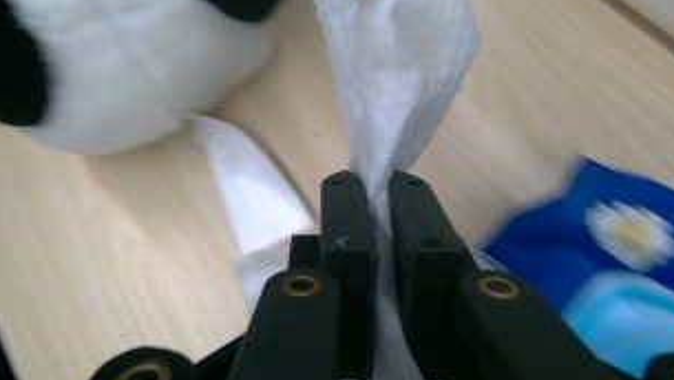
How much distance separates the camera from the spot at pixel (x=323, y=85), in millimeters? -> 234mm
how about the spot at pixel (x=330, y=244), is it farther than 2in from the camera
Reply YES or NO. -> YES
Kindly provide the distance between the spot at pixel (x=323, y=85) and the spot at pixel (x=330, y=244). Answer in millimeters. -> 169mm
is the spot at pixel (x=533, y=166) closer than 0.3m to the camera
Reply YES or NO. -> YES
